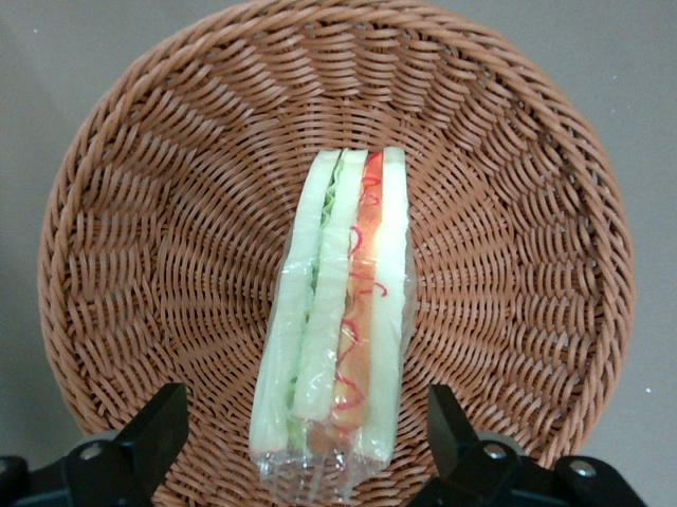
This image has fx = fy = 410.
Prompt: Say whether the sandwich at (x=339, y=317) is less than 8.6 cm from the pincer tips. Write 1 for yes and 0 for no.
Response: 1

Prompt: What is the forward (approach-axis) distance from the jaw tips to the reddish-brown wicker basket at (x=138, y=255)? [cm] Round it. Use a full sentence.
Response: Counting only the direction the gripper points, the reddish-brown wicker basket at (x=138, y=255) is ahead of the jaw tips by 8 cm.

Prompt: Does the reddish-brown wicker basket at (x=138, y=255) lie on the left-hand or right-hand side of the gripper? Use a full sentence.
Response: Aligning the TCP with the reddish-brown wicker basket at (x=138, y=255) requires a shift to the left.

